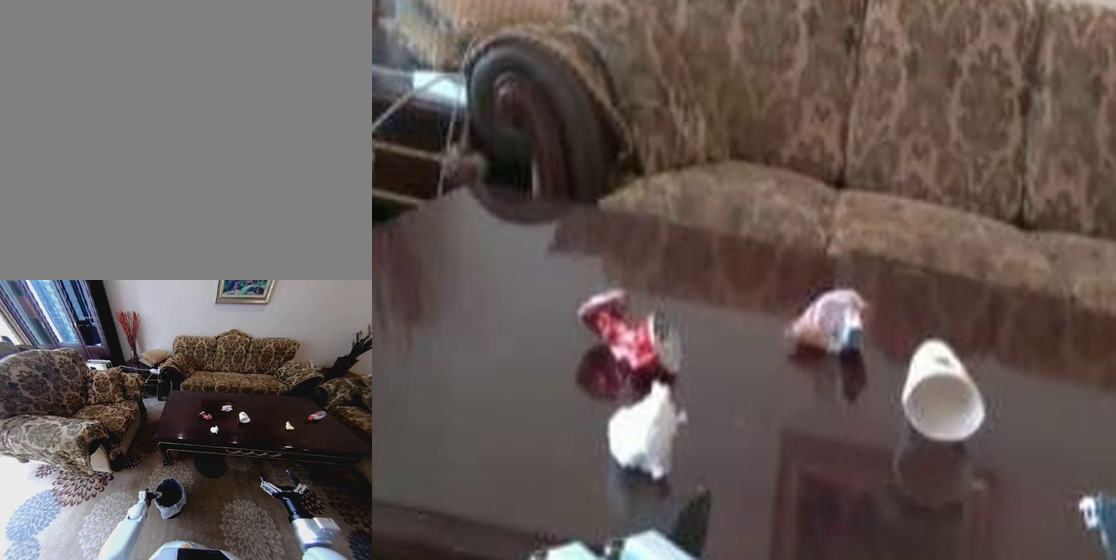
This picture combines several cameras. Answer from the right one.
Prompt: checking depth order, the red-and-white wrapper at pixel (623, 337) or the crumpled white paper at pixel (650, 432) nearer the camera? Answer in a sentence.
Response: Of the two, the red-and-white wrapper at pixel (623, 337) and the crumpled white paper at pixel (650, 432), the one nearest the camera is the crumpled white paper.

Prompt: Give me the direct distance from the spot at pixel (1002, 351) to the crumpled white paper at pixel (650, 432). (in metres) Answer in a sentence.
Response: The distance separating the spot at pixel (1002, 351) and the crumpled white paper at pixel (650, 432) is roughly 0.607m.

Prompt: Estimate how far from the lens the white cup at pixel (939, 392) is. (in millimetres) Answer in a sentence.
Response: The white cup at pixel (939, 392) is at a depth of 840mm.

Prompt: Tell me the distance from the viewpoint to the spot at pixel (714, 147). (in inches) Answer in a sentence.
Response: In camera coordinates, the spot at pixel (714, 147) has a depth of 89.0in.

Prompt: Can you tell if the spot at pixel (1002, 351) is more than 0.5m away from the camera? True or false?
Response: true

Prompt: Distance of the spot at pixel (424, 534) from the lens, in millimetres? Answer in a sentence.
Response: In camera coordinates, the spot at pixel (424, 534) has a depth of 639mm.

